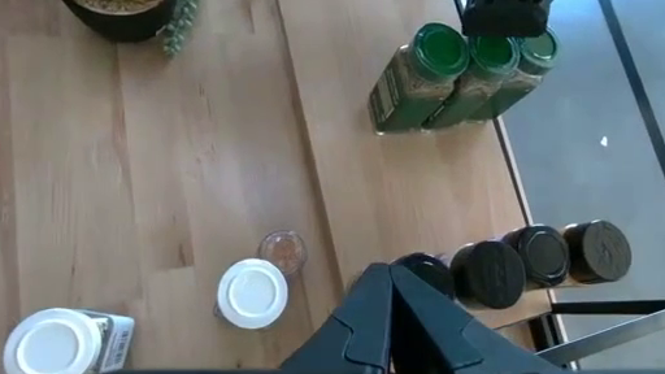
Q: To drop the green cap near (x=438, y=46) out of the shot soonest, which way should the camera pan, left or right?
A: Left
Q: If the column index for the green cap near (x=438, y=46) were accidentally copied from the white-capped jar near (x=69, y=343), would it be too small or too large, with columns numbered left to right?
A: Too small
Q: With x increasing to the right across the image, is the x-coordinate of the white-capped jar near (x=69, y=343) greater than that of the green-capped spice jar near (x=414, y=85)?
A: No
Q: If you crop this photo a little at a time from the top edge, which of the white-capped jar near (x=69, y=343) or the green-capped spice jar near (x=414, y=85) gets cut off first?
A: The green-capped spice jar
